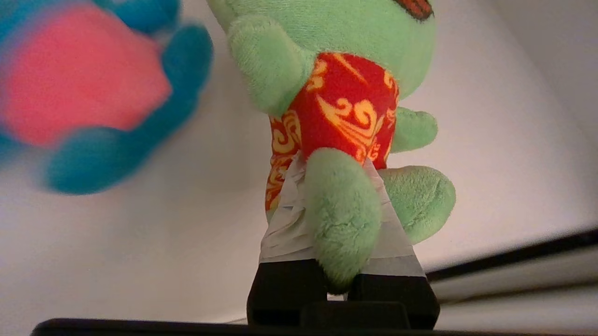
Q1. In this picture, how far from the camera is the point at (203,298)? Reply in plain English.
A1. Depth: 197 mm.

Q2. Determine the distance from the point at (163,275) to the point at (42,291). Reply in plain English.
A2. About 67 mm.

Q3. Looking at this photo, is the point at (42,291) or the point at (489,223) farther from where the picture was taken? Reply in plain English.
A3. The point at (489,223) is farther.

Q4. i need the depth for the point at (528,177)
Reply in plain English.
A4. Looks like 346 mm.

